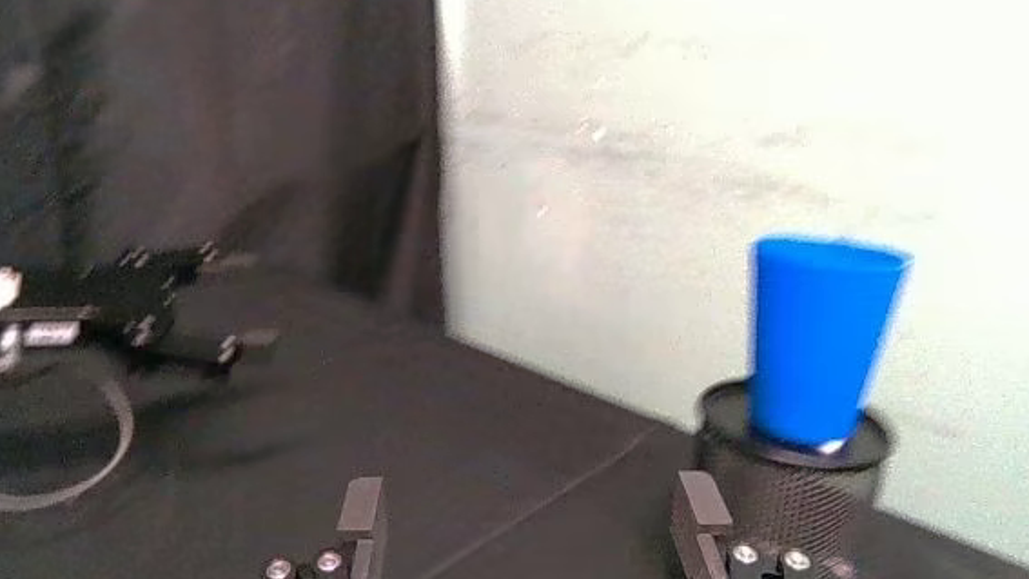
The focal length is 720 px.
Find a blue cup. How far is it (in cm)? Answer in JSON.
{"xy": [824, 291], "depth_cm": 28.6}
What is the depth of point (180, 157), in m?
0.840
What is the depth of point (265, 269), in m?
0.887
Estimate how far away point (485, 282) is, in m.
1.059
